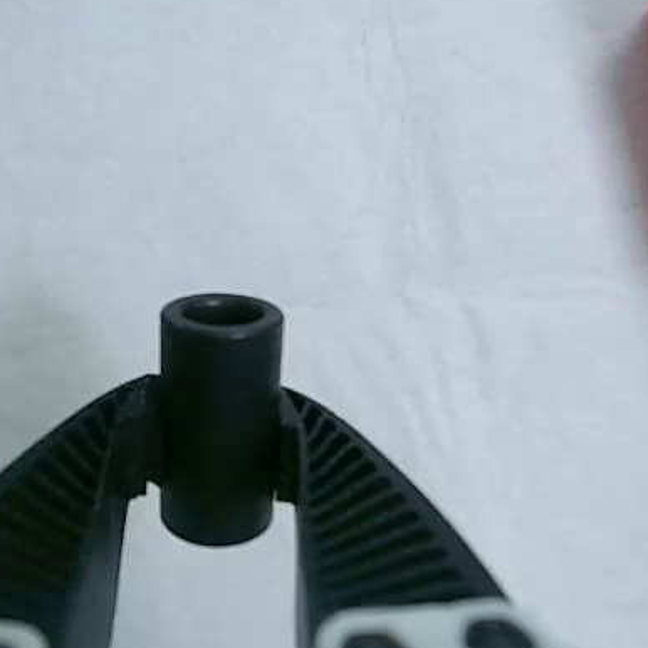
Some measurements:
> What's the real length of the black sleeve at (x=219, y=398), longest dimension? Measure in centimetres.
approx. 4.4 cm
> How wide is the black sleeve at (x=219, y=398) where the fingers would close on it? Measure in centimetres.
approx. 2.1 cm
> Along the viewing direction, how far away is the black sleeve at (x=219, y=398)? Measure in centimetres.
approx. 12.3 cm
